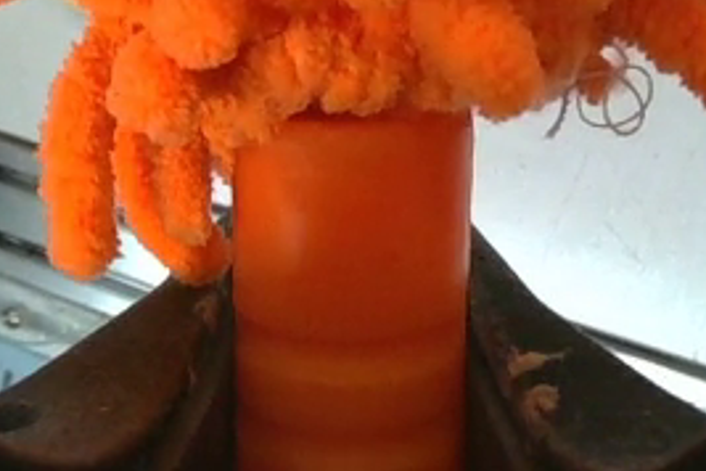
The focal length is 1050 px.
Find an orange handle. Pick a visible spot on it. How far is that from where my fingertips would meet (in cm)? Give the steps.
Where the fingertips would meet: at (356, 234), depth ~ 14.9 cm
Orange handle: at (350, 205), depth ~ 10.2 cm
Ahead = object depth - fingertip depth = 10.2 - 14.9 = -4.7 cm
Right of the fingertips ~ 0.0 cm
Down from the fingertips ~ -0.8 cm
Total distance = sqrt(ahead**2 + right**2 + down**2) = sqrt((-4.7)**2 + 0.0**2 + (-0.8)**2) = 4.8 cm
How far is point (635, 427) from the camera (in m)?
0.079
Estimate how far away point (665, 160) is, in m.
0.408
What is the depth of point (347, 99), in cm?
9.7
